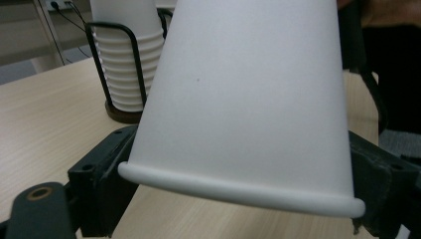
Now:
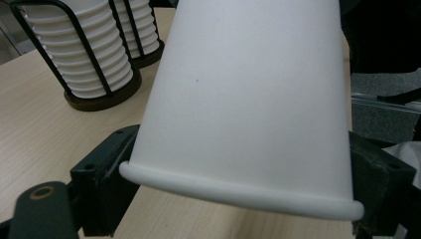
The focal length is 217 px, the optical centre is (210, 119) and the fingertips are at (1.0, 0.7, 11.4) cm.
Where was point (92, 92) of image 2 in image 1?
[132, 106]
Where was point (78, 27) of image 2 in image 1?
[136, 49]
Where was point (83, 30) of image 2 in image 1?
[139, 52]
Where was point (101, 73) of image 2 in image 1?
[144, 90]
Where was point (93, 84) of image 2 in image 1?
[134, 99]
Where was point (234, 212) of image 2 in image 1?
out of view
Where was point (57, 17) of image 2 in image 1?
[120, 39]
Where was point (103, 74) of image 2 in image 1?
[145, 92]
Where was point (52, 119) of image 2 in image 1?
[90, 124]
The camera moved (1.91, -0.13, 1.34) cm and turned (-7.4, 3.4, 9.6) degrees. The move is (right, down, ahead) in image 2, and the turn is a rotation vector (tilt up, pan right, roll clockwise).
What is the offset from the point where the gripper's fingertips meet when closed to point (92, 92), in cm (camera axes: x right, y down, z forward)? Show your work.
In image 1: (132, 106)
Lens distortion: small
Without the rotation = (132, 106) rotated by (7.4, -3.4, -9.6) degrees = (113, 92)
Disparity in x = 113 − 92 = 21 px
Pixels from centre = 113 − 210 = -97 px
Depth = (focal length × move right − pixels from centre × move ahead) ÷ disparity = (217 × 1.91 − (-97) × 1.34) ÷ 21 = (414.47 − (-129.98)) ÷ 21 = 544.45 ÷ 21 = 25.9 cm
Right of the camera = (x − centre x) × depth ÷ focal length = (92 − 210) × 25.9 ÷ 217 = -14.1 cm
Down from the camera = (y − centre y) × depth ÷ focal length = (92 − 119) × 25.9 ÷ 217 = -3.2 cm
From the fingertips = (right, down, depth) − fingertips = (-14.1, -3.2, 25.9) − (1.0, 0.7, 11.4) = (-15.1, -3.9, 14.5) cm
Between the fingers? no
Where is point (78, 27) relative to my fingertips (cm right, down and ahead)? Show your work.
In image 1: (136, 49)
Lens distortion: small
Without the rotation = (136, 49) rotated by (7.4, -3.4, -9.6) degrees = (103, 30)
Disparity in x = 103 − 78 = 25 px
Pixels from centre = 103 − 210 = -107 px
Depth = (focal length × move right − pixels from centre × move ahead) ÷ disparity = (217 × 1.91 − (-107) × 1.34) ÷ 25 = (414.47 − (-143.38)) ÷ 25 = 557.85 ÷ 25 = 22.3 cm
Right of the camera ≈ -13.7 cm
Down from the camera ≈ -9.6 cm
From the fingertips = (right, down, depth) − fingertips = (-13.7, -9.6, 22.3) − (1.0, 0.7, 11.4) = (-14.7, -10.3, 10.9) cm
Between the fingers? no
